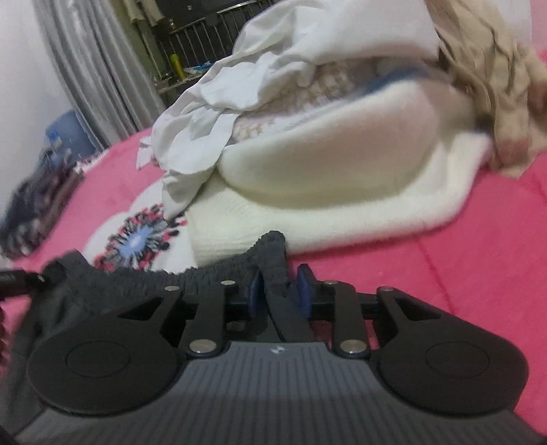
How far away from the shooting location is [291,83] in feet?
0.571

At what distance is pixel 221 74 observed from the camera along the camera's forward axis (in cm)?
33.2

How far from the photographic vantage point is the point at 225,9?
2366 millimetres

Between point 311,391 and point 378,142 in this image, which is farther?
point 378,142

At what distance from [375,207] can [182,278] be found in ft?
0.440

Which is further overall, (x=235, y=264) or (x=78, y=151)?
(x=78, y=151)

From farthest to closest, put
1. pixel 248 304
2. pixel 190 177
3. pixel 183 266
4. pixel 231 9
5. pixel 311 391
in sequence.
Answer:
pixel 231 9
pixel 190 177
pixel 183 266
pixel 248 304
pixel 311 391

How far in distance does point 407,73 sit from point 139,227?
11.86 inches

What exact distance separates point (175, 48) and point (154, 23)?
59.2cm

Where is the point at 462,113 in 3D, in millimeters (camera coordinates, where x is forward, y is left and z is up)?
(161, -155, 81)

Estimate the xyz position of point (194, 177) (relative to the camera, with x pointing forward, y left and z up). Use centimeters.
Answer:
(22.6, 7.8, 3.1)

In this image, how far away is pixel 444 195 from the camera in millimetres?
150

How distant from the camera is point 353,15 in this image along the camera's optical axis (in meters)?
0.135

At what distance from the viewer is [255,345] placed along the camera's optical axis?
5.6 centimetres

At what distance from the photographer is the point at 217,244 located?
0.182 m

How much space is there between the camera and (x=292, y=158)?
160mm

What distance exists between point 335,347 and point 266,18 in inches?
16.30
